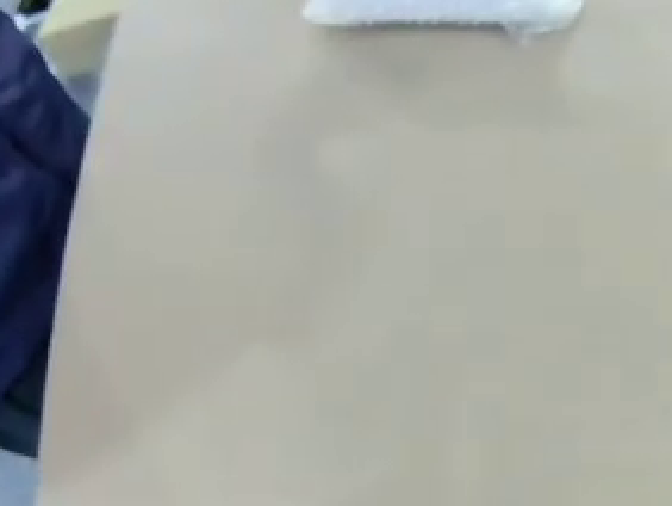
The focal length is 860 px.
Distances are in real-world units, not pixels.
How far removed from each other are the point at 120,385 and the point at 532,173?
0.274 m

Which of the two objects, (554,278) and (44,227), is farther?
(44,227)

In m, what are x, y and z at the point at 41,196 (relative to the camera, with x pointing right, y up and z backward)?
(-0.237, 0.049, -0.671)

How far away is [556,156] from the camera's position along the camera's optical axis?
490mm

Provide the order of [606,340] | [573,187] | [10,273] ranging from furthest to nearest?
[10,273] > [573,187] > [606,340]

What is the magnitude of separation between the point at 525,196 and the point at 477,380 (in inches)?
4.37

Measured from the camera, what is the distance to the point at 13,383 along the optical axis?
0.699 metres

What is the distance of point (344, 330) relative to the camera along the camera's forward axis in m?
0.482

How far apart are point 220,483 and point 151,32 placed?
341 mm

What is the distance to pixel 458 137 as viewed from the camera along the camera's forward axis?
0.513 m

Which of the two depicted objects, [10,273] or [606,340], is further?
[10,273]

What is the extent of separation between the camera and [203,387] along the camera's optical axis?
49.4 centimetres

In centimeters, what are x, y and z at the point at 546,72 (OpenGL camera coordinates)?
(12.6, 11.3, -51.6)

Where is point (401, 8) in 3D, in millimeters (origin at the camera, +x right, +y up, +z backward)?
(37, 156, -538)

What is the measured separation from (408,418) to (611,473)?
0.361ft

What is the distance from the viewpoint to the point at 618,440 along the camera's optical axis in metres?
0.412

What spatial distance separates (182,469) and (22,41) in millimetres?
414

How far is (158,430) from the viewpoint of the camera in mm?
491

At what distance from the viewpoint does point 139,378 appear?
50.9 cm

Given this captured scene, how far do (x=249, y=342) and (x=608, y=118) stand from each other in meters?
0.247

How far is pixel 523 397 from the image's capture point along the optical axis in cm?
43.6

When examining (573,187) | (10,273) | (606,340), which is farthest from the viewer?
(10,273)
